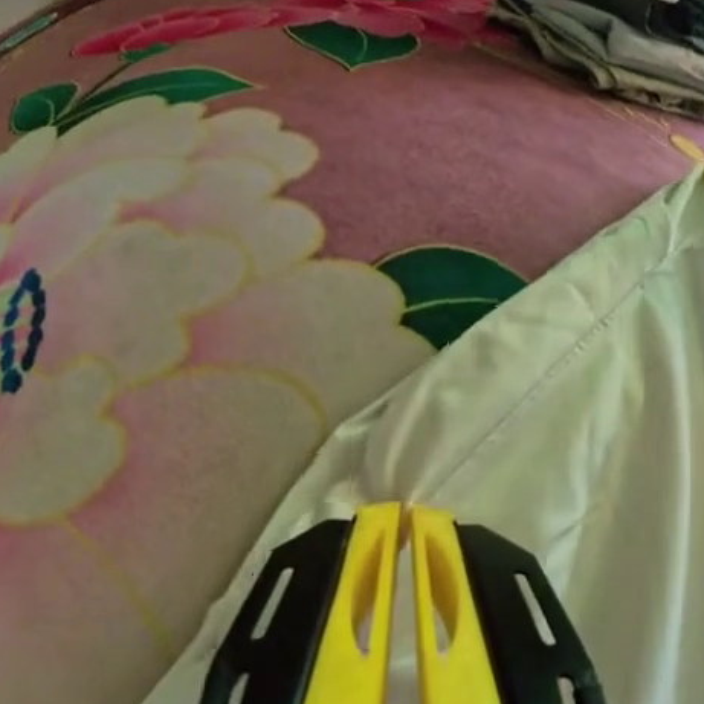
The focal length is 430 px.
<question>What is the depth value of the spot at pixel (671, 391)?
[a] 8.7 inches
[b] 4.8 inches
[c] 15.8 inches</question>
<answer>[a]</answer>
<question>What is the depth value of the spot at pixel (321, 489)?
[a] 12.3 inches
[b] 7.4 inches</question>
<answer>[b]</answer>
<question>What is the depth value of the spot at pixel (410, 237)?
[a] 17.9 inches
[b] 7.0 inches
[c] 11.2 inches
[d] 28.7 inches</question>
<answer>[c]</answer>
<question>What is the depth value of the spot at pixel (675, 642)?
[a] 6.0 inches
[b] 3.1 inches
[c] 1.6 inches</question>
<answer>[a]</answer>
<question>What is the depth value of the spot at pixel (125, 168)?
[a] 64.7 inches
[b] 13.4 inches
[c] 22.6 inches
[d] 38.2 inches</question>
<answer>[b]</answer>
